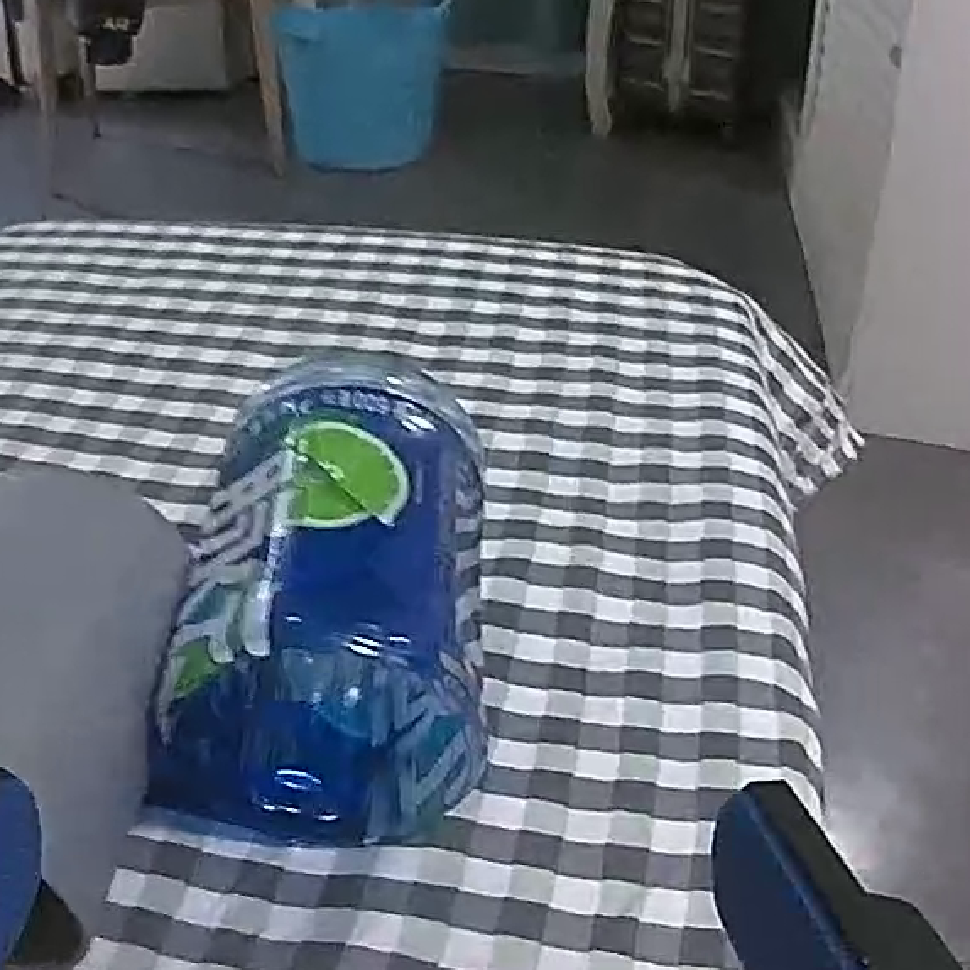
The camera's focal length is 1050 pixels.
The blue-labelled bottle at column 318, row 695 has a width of 0.062 meters.
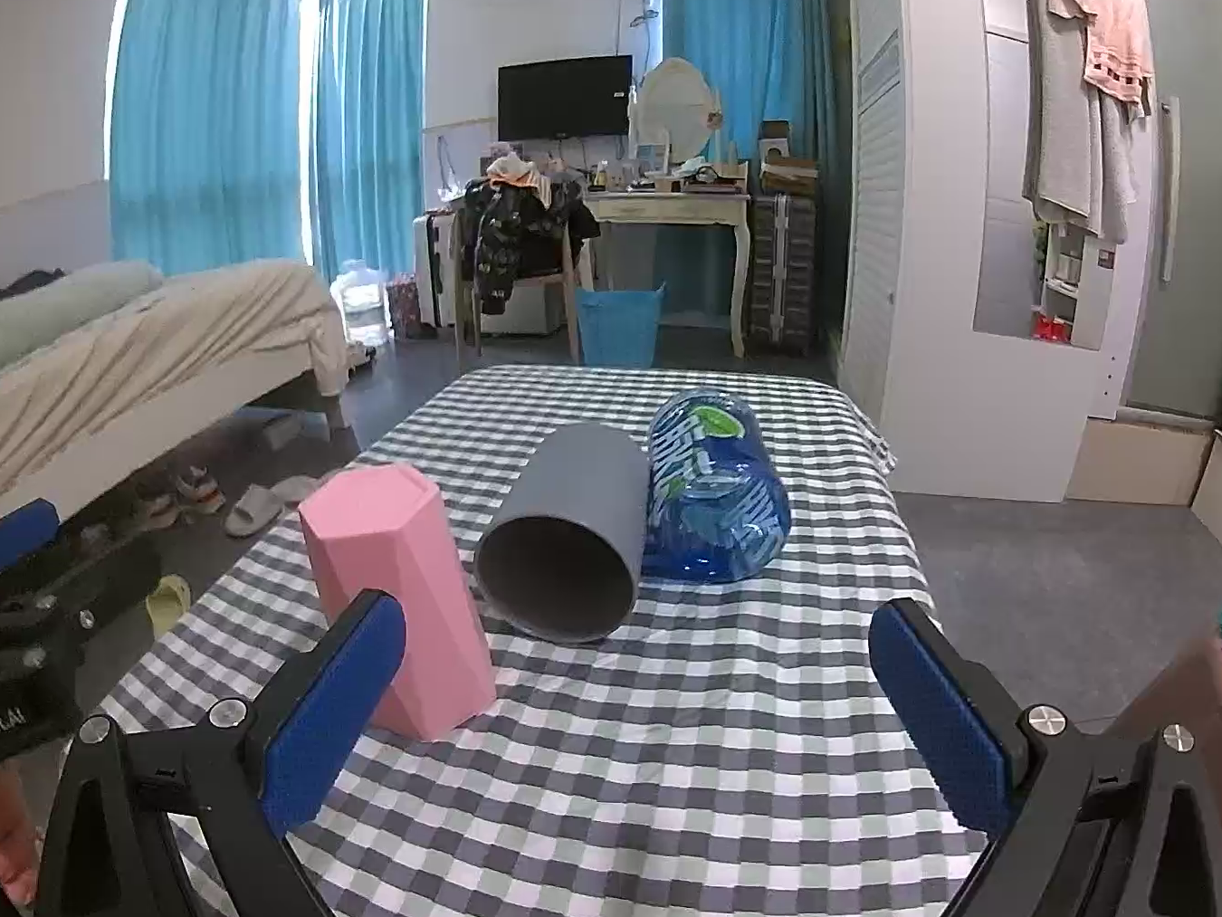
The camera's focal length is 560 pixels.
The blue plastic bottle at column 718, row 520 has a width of 0.064 meters.
